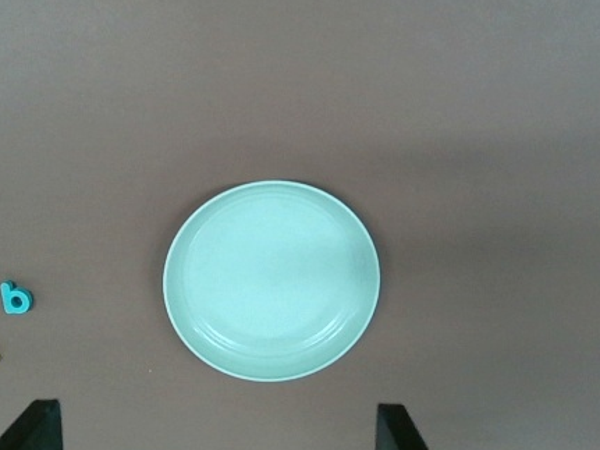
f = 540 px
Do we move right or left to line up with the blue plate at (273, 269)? right
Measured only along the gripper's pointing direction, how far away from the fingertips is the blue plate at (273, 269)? ~0.347 meters
